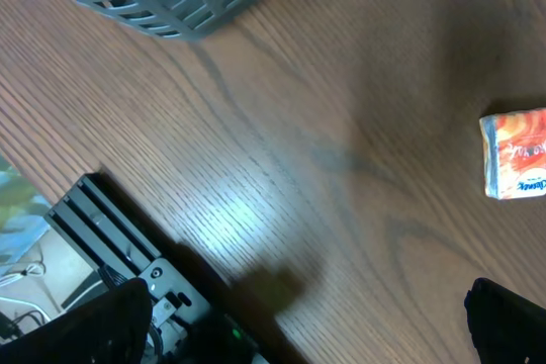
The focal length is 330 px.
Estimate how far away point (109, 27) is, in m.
0.312
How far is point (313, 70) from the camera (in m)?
0.306
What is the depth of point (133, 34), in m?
0.312
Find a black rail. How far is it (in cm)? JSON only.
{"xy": [133, 254], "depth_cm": 30.8}
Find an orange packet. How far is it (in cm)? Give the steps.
Pixel: (521, 152)
Opposite edges: (514, 111), (523, 196)
Size in the image = √((523 - 514)² + (196 - 111)²) = 85 px
Real size ≈ 7.2 cm
Depth = focal length × real size / size in the image = 330 × 7.2 / 85 = 28.0 cm
